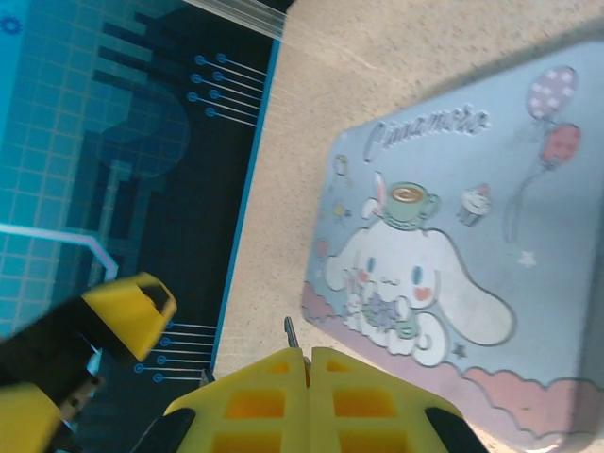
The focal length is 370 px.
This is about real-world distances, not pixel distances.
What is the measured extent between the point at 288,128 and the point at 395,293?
17.51 inches

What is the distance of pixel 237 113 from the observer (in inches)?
29.87

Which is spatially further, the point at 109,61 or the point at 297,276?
the point at 109,61

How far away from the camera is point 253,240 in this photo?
0.62 m

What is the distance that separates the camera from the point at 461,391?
13.1cm

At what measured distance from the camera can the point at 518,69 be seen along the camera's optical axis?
133 millimetres

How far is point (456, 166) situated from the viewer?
15.1 centimetres

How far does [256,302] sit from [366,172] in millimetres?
390

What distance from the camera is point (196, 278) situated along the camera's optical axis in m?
0.75

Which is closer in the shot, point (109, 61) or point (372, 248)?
point (372, 248)

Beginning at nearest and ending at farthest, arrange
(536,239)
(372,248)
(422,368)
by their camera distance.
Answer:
(536,239) → (422,368) → (372,248)

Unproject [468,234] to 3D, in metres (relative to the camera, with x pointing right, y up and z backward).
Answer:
(0.063, -0.002, -0.140)

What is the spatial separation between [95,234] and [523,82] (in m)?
0.71

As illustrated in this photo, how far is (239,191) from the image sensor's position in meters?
0.78

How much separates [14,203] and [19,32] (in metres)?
0.28

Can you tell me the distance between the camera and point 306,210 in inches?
17.96

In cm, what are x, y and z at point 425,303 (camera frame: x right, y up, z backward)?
(5.1, -3.1, -15.4)
